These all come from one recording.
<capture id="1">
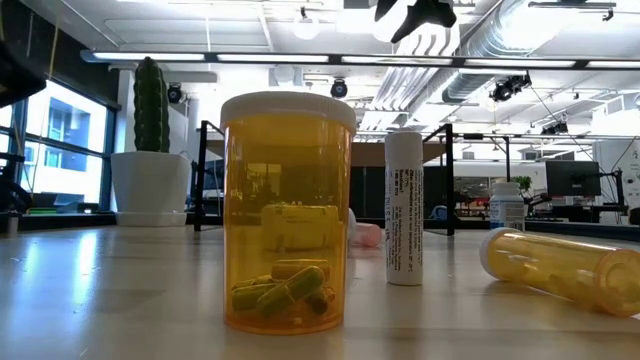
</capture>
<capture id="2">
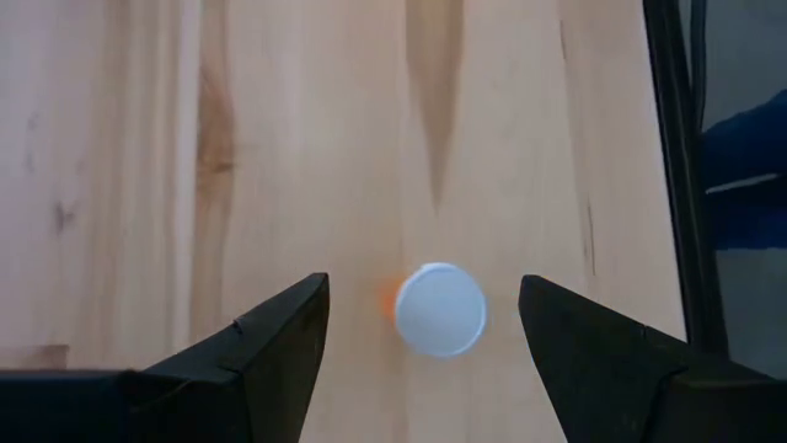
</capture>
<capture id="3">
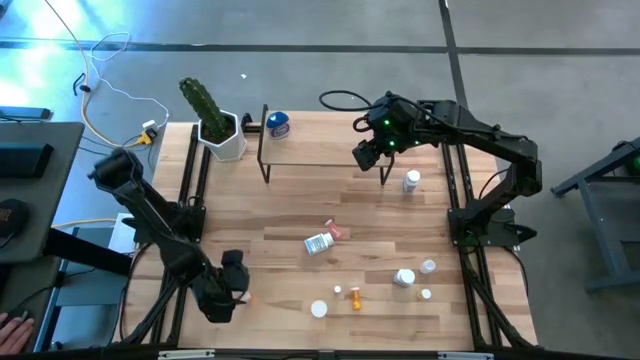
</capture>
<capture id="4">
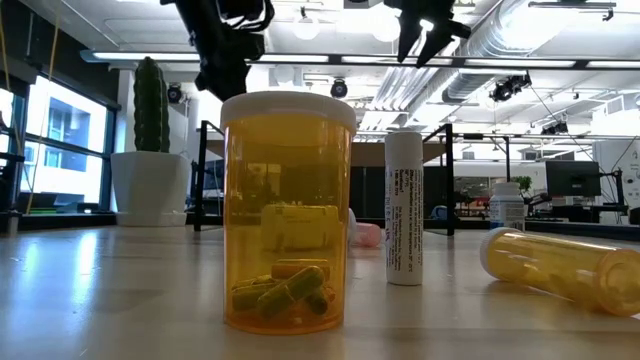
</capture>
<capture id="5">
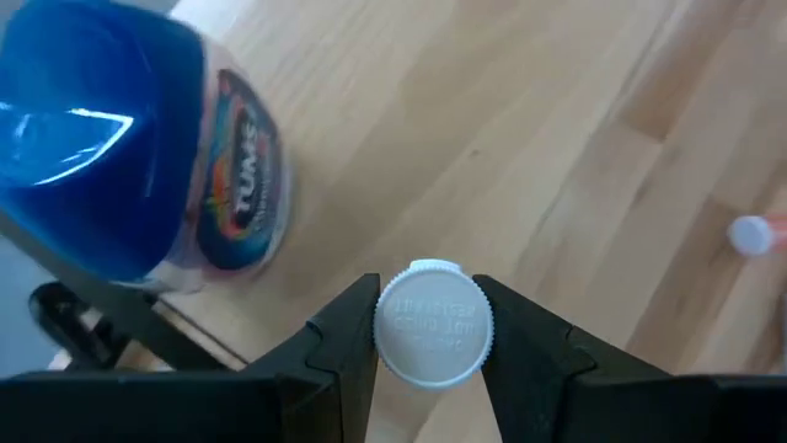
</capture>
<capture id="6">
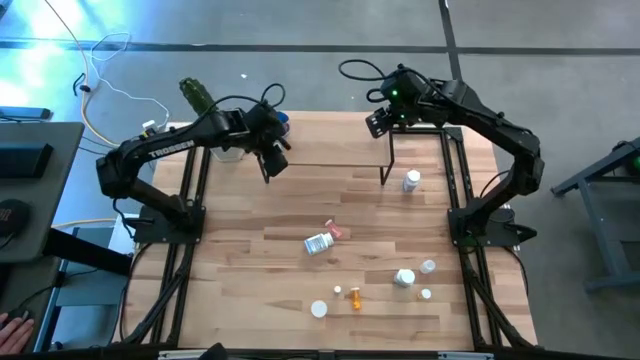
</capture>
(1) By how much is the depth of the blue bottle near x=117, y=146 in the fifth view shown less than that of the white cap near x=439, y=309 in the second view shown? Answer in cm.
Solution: 3.6
